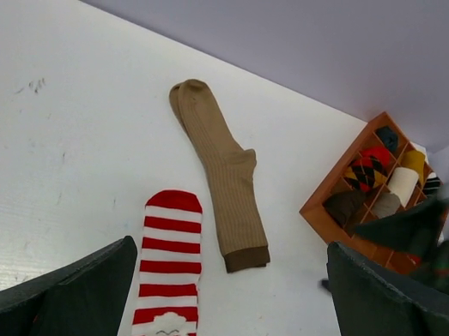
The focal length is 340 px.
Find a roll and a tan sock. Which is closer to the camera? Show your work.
Roll: at (402, 183), depth ≈ 67.8 cm
Tan sock: at (230, 165), depth ≈ 53.6 cm
Compare the depths: 53.6 < 67.8
Answer: tan sock
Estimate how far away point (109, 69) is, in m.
0.50
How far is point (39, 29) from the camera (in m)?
0.47
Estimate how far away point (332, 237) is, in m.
0.58
